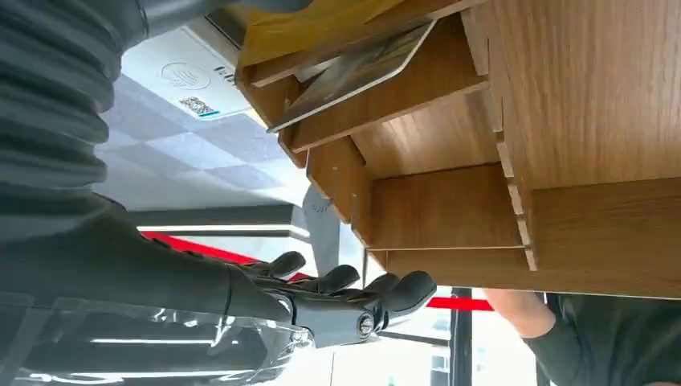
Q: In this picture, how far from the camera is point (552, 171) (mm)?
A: 201 millimeters.
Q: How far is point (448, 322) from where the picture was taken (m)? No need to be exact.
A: 3.32 meters.
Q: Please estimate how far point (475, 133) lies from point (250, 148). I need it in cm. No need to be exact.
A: 227 centimeters.
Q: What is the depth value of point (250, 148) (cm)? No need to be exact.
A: 234 centimeters.
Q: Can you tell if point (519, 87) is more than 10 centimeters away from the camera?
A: Yes.
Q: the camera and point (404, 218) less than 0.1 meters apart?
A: No.
